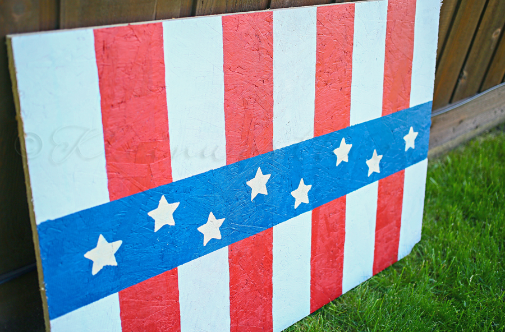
How much distance separates the camera from the white star seen at (103,254)?
=> 1.55 meters from the camera.
what's the real distance the white star seen at (103,254) to pixel (81,14)
=> Just about 0.51 meters.
pixel (234,121) vs pixel (81,14), which is further away
=> Pixel (234,121) is the more distant one.
Which object, pixel (222,42) or pixel (473,275), has more distance to the camera?
=> My answer is pixel (473,275).
What is the direct line distance between pixel (222,42) and pixel (234,121)?
=> Close to 0.19 meters.
